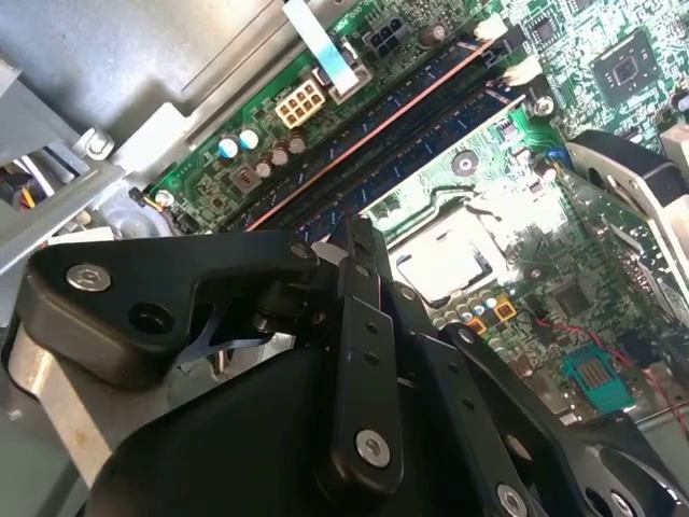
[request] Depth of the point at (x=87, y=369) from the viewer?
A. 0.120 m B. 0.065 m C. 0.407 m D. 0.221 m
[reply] B
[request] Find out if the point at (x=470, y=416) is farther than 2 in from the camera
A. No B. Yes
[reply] B
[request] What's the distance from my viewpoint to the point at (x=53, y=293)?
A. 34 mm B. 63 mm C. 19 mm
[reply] B
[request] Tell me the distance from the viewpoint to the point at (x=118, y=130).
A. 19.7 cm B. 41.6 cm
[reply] A
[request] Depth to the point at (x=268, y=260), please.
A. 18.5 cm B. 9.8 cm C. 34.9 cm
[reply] B
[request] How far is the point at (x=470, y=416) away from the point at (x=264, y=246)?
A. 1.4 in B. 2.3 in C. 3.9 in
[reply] B
